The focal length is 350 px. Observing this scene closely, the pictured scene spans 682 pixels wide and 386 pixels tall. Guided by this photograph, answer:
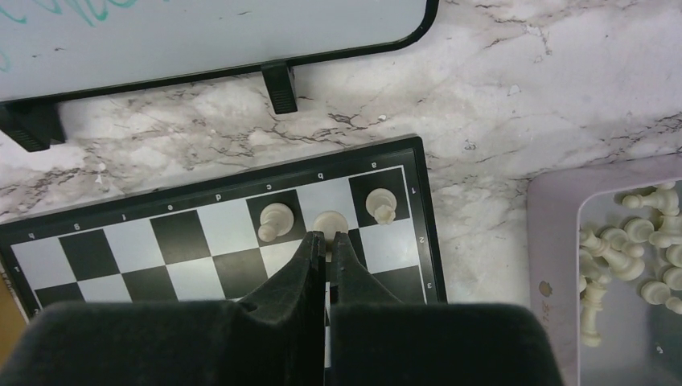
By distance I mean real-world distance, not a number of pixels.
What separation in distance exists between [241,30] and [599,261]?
25.5 cm

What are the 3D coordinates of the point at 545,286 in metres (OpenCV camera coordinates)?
(0.127, 0.057, 0.216)

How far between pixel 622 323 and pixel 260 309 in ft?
0.92

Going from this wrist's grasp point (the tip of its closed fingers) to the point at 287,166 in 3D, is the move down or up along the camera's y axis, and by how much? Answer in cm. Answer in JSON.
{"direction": "up", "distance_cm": 3.6}

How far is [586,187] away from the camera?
6.98 inches

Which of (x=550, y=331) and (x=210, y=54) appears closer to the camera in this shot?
(x=210, y=54)

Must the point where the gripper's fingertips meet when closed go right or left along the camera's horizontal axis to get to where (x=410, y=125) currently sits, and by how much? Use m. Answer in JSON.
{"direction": "right", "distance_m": 0.047}

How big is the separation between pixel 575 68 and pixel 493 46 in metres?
0.05

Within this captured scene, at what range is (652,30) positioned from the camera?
197 millimetres

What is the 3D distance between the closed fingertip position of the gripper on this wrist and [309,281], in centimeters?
5.9

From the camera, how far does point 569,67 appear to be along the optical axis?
20.3 centimetres

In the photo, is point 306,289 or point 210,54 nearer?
point 306,289

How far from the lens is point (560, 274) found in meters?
0.20

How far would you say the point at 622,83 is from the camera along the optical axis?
0.20 meters

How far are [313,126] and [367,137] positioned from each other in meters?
0.03

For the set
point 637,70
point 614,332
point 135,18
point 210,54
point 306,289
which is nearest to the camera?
point 306,289

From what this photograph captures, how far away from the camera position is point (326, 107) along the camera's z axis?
21.3 cm

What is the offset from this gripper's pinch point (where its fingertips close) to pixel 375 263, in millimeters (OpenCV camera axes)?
(26, 24, 70)

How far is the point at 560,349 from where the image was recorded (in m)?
0.21

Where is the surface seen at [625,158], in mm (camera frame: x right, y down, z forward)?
(176, -23, 215)

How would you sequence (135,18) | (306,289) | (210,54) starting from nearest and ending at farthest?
(306,289) < (135,18) < (210,54)

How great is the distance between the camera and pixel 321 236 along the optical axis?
0.448 ft

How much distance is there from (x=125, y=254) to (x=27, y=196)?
8.2 centimetres

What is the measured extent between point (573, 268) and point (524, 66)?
0.385 feet

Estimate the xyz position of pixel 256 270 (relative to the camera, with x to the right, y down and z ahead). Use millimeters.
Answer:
(-55, 48, 222)

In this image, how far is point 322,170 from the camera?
206 millimetres
